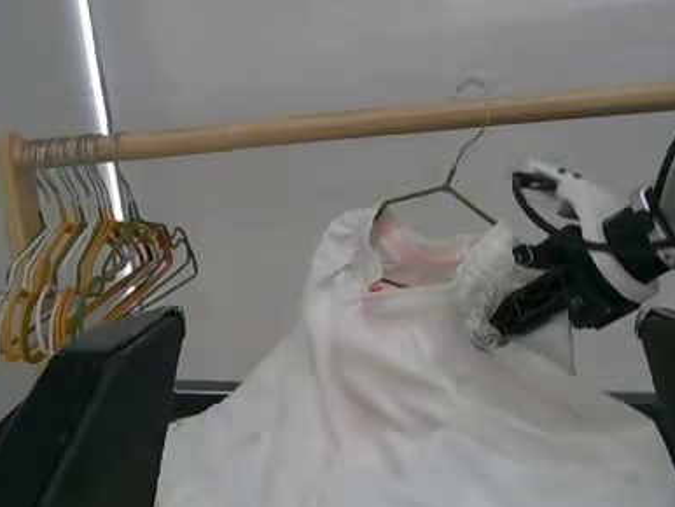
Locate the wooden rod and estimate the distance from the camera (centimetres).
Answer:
(312,133), 70.5 cm
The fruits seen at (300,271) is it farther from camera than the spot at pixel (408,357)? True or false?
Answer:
Fruits not found.
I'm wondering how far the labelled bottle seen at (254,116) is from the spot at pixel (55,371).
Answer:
No labelled bottle visible.
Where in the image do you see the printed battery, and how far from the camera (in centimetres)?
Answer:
Not in frame.
